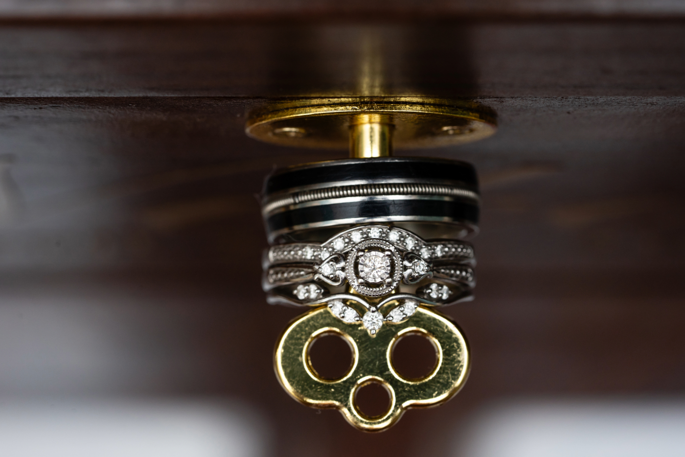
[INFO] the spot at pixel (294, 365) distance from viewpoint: 100 millimetres
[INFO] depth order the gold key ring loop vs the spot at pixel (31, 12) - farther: the gold key ring loop
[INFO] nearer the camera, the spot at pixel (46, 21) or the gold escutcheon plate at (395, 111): the spot at pixel (46, 21)
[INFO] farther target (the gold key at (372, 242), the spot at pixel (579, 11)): the gold key at (372, 242)
